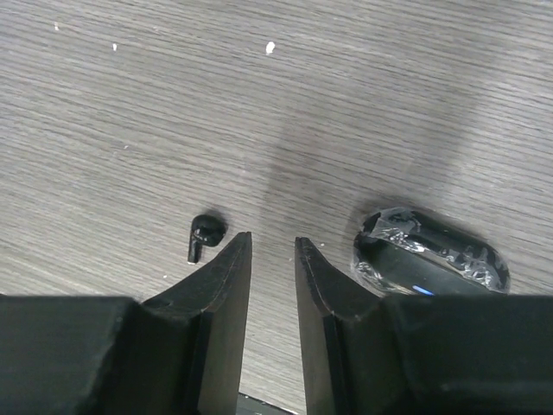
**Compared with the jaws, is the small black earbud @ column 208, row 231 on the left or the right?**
left

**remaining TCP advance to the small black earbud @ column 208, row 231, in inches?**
0.8

